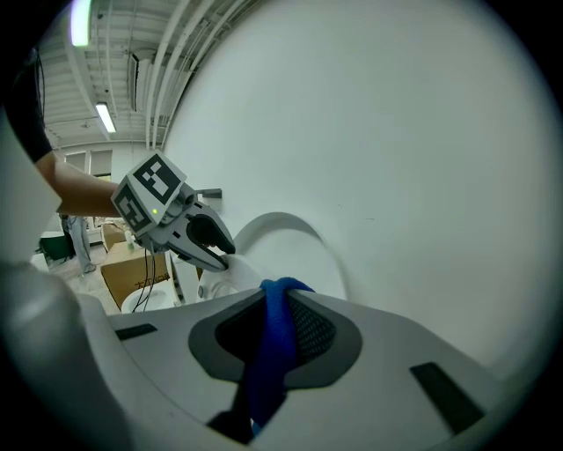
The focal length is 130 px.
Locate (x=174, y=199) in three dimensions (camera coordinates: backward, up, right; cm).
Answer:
(-16.1, 3.6, -15.3)

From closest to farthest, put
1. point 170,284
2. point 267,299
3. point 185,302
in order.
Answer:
1. point 267,299
2. point 185,302
3. point 170,284

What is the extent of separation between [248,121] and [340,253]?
1.892ft

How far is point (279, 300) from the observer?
0.296ft

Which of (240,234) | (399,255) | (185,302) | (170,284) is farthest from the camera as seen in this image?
(170,284)

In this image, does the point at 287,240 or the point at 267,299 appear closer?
the point at 267,299

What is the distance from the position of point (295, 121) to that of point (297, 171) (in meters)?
0.153

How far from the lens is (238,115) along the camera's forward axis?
0.487 m

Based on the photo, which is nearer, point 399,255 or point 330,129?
point 399,255

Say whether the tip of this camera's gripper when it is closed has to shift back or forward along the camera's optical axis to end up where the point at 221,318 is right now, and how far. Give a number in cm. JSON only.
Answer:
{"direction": "back", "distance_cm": 4.9}

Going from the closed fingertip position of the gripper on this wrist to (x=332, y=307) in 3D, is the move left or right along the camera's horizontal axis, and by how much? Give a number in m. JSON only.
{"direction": "right", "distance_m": 0.038}

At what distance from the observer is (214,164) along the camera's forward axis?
2.180 ft

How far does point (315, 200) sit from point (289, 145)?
17.9 cm

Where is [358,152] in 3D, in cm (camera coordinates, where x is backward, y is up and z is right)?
(-24.3, 15.4, 16.8)

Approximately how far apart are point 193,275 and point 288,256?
2.368 feet

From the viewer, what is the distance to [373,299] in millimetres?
253

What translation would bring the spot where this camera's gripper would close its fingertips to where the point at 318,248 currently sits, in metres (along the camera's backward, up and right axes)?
(-0.176, -0.001, 0.089)

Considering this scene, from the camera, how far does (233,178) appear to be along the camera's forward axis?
553 mm

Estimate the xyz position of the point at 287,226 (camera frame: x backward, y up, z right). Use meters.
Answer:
(-0.326, -0.006, 0.016)

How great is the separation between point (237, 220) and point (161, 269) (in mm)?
905

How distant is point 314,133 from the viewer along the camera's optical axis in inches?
11.75

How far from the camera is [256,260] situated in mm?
374

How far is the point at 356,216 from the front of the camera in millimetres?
267

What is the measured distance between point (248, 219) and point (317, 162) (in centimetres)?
32.9

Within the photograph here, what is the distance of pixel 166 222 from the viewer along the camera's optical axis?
0.148 metres

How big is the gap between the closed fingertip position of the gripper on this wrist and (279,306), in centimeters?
2.1

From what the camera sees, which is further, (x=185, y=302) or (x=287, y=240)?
(x=185, y=302)
